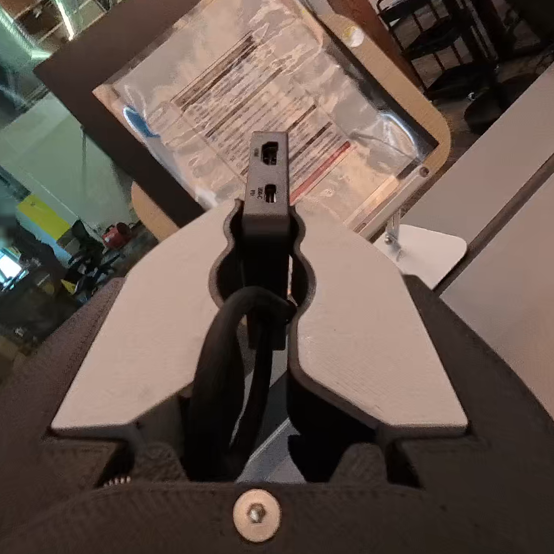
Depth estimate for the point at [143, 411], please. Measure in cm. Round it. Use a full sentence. Relative to the camera, the point at [143, 411] sits at a depth of 7 cm.
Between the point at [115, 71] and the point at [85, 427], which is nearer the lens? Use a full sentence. Of the point at [85, 427] and the point at [115, 71], the one in front from the camera's view is the point at [85, 427].
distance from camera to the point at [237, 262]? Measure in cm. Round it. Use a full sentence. The point at [237, 262] sits 11 cm from the camera.
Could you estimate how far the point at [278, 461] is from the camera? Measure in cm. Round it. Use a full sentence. As far as I can tell, the point at [278, 461] is 50 cm from the camera.
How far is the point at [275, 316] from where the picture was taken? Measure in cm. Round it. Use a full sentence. As far as I can tell, the point at [275, 316] is 11 cm from the camera.
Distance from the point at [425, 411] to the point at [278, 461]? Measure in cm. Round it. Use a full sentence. As the crow flies, the point at [278, 461] to the point at [425, 411] is 47 cm.
